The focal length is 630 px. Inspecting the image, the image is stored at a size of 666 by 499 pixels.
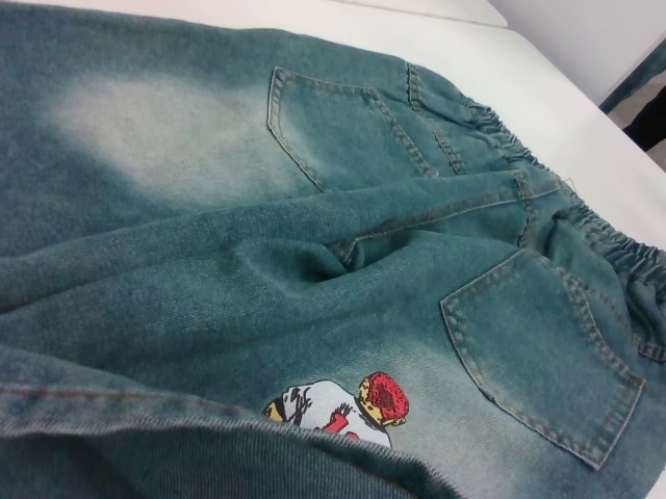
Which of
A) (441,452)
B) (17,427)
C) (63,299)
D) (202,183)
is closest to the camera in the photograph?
(17,427)

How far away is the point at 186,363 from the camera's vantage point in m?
0.24

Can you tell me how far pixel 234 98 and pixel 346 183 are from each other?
0.273 feet

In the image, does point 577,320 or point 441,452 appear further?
point 577,320

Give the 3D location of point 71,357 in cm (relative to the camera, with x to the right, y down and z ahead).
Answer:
(-8.4, 3.4, 21.0)

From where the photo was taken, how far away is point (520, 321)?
0.36m

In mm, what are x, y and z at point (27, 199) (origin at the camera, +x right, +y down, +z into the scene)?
(-120, -22, 258)

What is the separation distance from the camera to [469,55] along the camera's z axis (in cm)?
68.6

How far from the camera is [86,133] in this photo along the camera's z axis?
0.30m

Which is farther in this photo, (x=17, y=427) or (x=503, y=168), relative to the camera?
(x=503, y=168)

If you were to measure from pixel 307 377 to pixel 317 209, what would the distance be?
83mm

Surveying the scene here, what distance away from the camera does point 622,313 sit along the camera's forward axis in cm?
42.7

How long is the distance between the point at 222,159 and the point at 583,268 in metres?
0.26

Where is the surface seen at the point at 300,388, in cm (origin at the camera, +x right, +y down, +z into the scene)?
(-1.1, 5.6, 26.0)

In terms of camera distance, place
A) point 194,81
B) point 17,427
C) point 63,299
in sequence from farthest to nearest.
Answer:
point 194,81 → point 63,299 → point 17,427

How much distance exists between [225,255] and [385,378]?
0.303ft

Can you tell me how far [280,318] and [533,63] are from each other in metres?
0.66

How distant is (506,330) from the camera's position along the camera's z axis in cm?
35.3

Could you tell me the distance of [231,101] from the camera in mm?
374

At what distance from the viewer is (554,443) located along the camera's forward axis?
0.32 meters

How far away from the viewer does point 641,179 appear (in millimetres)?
704

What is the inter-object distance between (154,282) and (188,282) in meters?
0.01

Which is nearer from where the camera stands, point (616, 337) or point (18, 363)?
point (18, 363)
